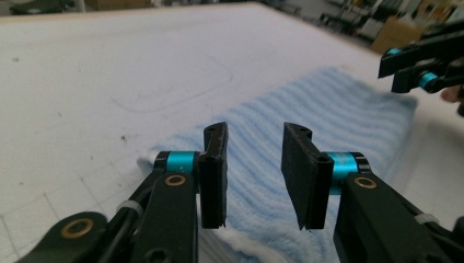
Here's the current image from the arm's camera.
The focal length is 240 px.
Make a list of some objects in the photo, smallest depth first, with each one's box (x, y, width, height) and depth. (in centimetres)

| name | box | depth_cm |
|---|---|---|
| blue striped towel | [149, 68, 267, 195] | 26.6 |
| brown cardboard box | [371, 16, 54, 38] | 256.9 |

